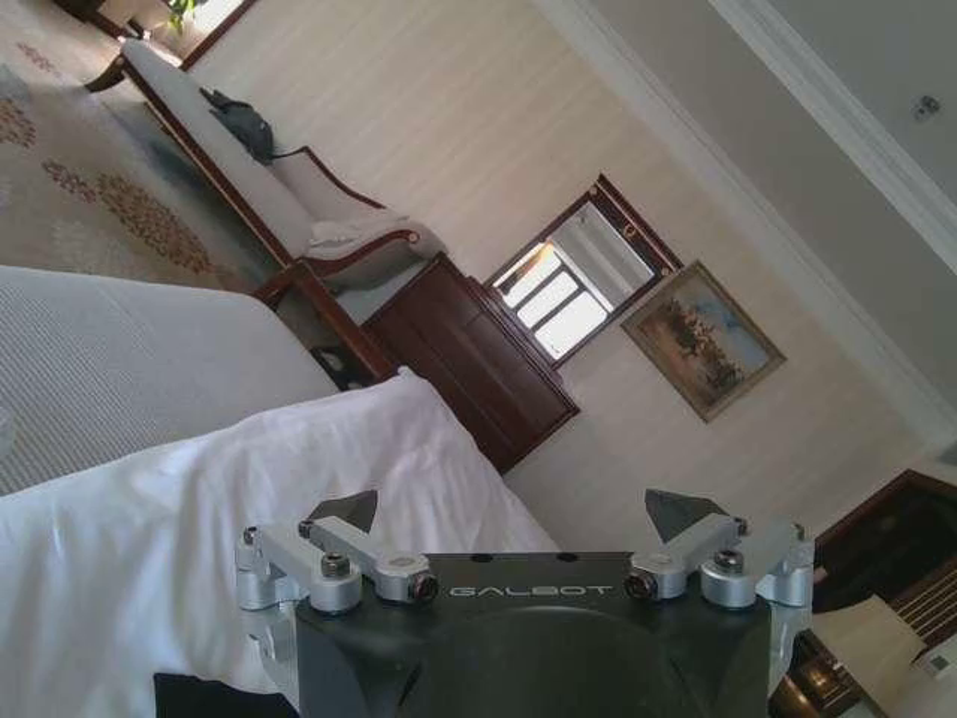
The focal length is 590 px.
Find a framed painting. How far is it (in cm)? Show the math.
Pixel: (693, 329)
Edges: (658, 291), (746, 390)
Span in pixels = √((746 − 658)² + (390 − 291)²) = 132 px
Physical span ≈ 81.6 cm
Distance = focal length × physical span / span in pixels = 590 × 81.6 / 132 = 364.7 cm
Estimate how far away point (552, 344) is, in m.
3.67
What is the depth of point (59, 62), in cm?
305.7
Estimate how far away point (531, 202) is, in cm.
367.5
